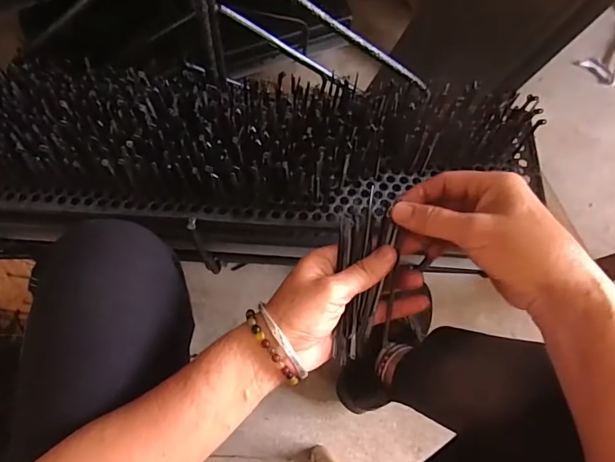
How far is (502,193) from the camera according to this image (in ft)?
1.00

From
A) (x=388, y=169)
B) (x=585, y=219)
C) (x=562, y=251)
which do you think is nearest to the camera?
(x=562, y=251)

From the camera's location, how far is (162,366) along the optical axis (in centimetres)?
33.2

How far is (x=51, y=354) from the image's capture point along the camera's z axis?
311mm

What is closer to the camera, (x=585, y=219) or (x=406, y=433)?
(x=406, y=433)

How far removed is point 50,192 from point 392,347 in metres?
0.50

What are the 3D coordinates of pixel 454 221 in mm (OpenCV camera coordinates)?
(96, -5, 303)

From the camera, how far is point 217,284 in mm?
780

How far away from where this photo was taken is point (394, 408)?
0.76 metres

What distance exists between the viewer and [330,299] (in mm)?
303

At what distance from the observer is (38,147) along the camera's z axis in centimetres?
34.9

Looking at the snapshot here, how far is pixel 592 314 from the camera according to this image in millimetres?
271

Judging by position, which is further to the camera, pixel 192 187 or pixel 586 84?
pixel 586 84

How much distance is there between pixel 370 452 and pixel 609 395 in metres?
0.55

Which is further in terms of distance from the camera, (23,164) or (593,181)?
(593,181)

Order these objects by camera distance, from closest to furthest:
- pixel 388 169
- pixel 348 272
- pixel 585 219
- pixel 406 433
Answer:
pixel 348 272 → pixel 388 169 → pixel 406 433 → pixel 585 219

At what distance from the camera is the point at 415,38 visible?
652 millimetres

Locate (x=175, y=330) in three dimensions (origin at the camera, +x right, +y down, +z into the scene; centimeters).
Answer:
(-10.7, 8.1, 34.5)

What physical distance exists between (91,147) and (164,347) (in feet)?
0.57

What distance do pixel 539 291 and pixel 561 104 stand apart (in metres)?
0.83

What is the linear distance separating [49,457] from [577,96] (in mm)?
1089

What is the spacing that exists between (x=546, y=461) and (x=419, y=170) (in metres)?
0.26

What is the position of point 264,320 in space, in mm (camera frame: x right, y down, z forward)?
(-31, 62, 299)
